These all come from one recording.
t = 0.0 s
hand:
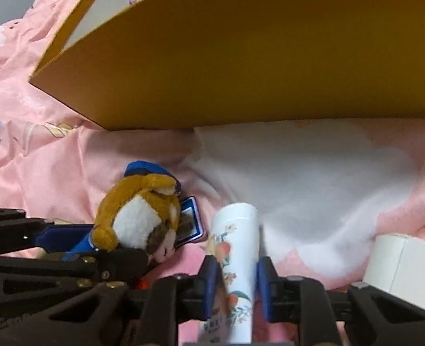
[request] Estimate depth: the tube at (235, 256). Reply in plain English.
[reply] 0.14 meters from the camera.
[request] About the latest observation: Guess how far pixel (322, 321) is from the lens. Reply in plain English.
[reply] It's about 0.06 meters away.
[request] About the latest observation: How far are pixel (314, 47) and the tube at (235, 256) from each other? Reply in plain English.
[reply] They're about 0.10 meters apart.
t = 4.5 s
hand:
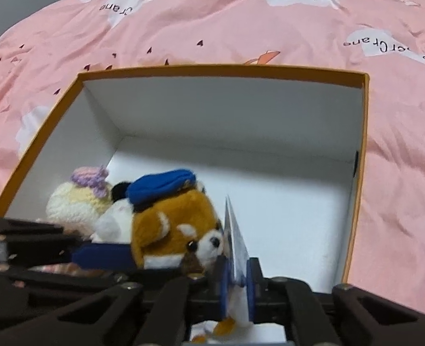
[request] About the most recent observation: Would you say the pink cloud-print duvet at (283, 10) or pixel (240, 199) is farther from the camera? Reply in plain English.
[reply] My answer is the pink cloud-print duvet at (283, 10).
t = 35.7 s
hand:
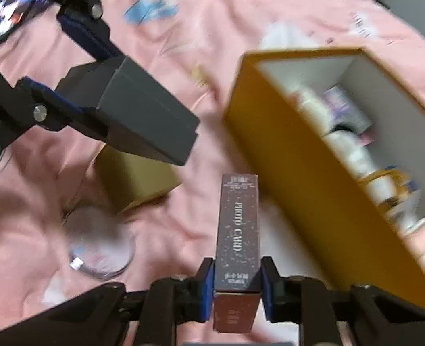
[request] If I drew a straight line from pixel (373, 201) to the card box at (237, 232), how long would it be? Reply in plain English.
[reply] That's roughly 0.11 meters.
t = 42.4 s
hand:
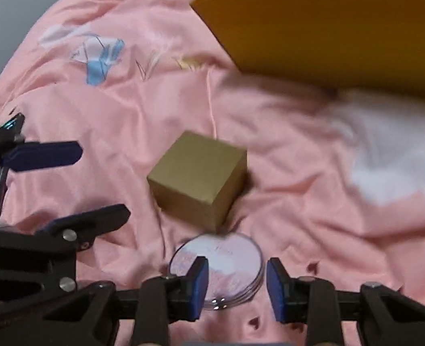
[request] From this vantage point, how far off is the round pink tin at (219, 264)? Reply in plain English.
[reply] Close to 0.21 meters.
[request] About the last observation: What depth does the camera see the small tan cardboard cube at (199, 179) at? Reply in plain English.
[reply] It's about 0.22 meters away.
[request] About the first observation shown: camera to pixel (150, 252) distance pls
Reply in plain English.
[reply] Pixel (150, 252) sits about 0.19 meters away.
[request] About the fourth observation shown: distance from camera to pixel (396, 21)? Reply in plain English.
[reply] I'd say 0.14 meters.
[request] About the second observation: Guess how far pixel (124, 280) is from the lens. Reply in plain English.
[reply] Pixel (124, 280) sits about 0.15 meters away.
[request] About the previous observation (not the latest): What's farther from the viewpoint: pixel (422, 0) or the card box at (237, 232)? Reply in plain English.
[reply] Farther: pixel (422, 0)
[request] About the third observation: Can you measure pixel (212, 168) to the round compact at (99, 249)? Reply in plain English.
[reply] It's about 0.14 meters.
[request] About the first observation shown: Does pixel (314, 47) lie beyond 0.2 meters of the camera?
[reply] no
